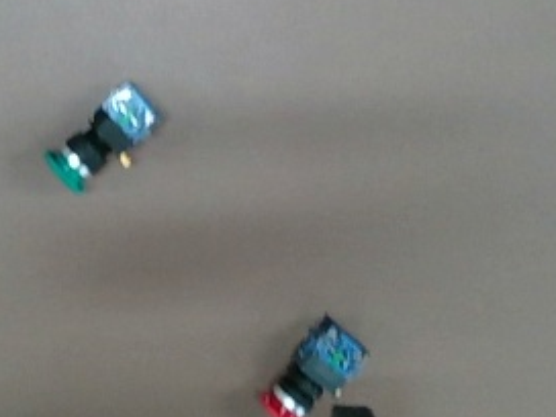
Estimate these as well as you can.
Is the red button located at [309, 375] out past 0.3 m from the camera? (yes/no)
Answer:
yes
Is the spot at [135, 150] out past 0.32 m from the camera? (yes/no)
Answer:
yes
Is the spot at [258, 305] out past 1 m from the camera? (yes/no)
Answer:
no
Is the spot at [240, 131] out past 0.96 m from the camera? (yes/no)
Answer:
no
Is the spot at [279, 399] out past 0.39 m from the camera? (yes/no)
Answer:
yes
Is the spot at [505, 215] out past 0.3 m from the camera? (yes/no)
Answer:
yes
